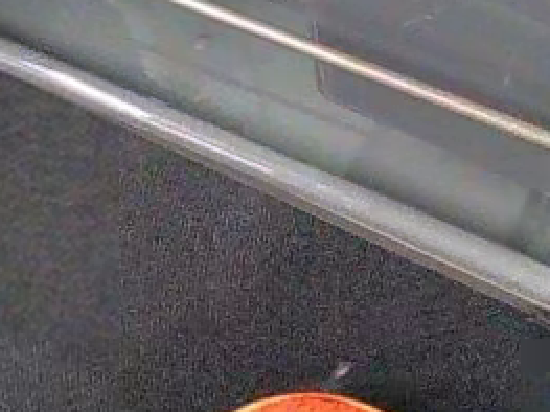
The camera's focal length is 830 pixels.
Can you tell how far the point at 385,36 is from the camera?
I'd estimate 14.9 cm.
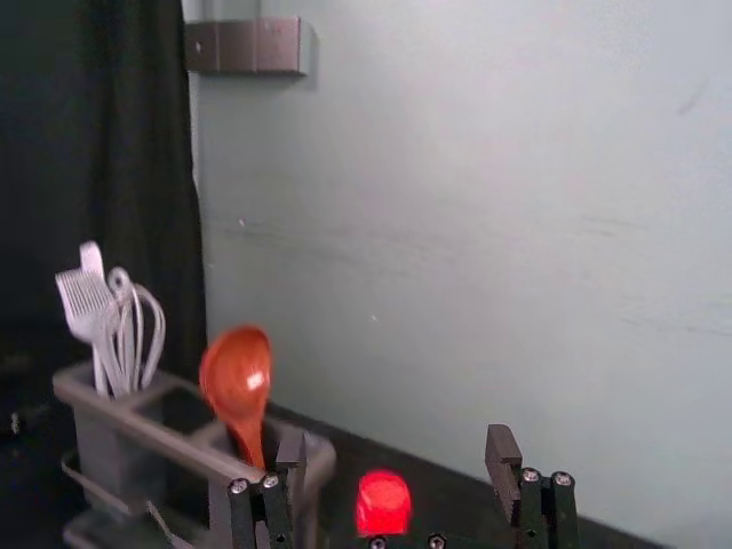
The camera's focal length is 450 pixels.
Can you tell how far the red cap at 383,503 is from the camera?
I'd estimate 25.1 cm.
